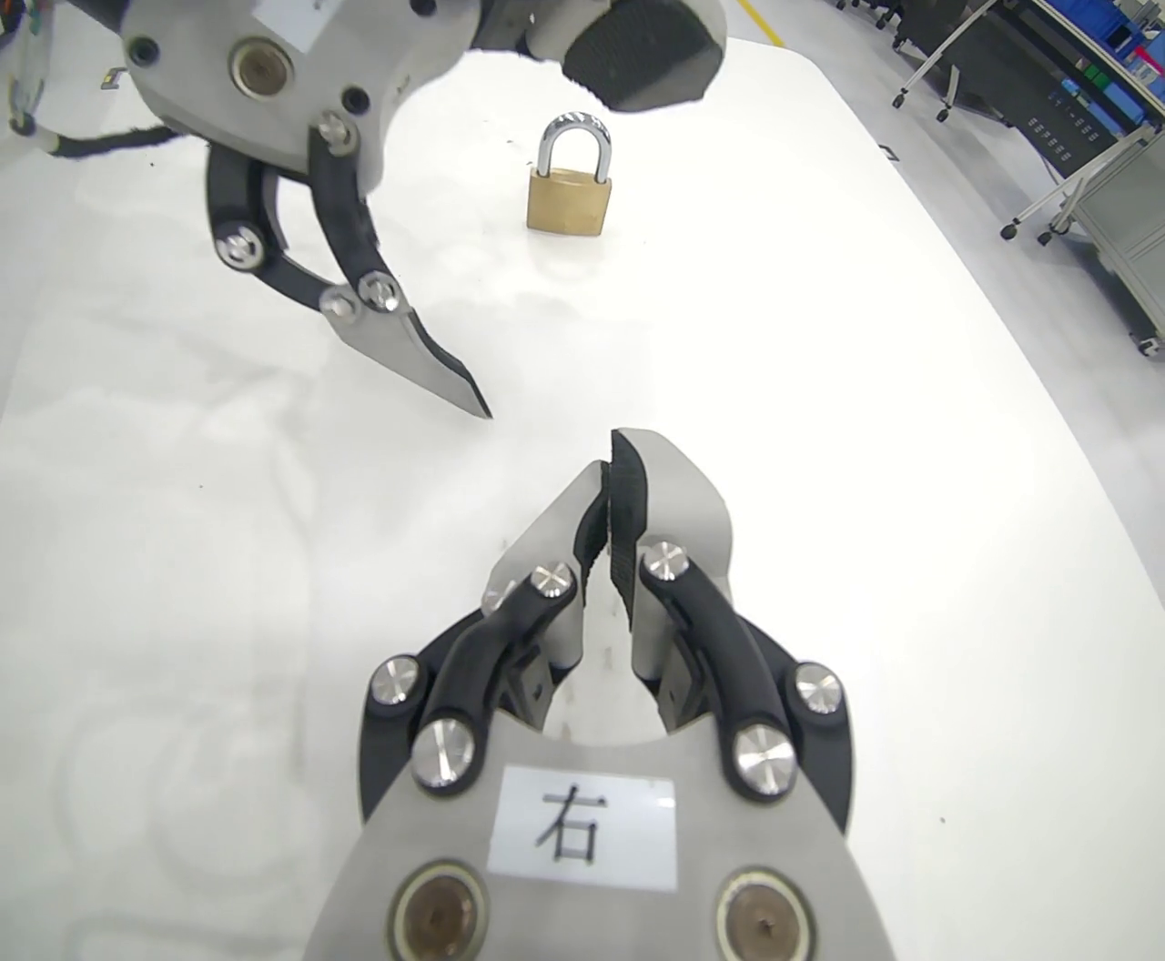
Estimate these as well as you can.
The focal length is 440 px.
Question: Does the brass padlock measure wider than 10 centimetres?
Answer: no

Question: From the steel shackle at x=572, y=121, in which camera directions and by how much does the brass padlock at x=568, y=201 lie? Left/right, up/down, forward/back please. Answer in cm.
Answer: left: 0.3 centimetres / down: 2.0 centimetres / forward: 3.5 centimetres

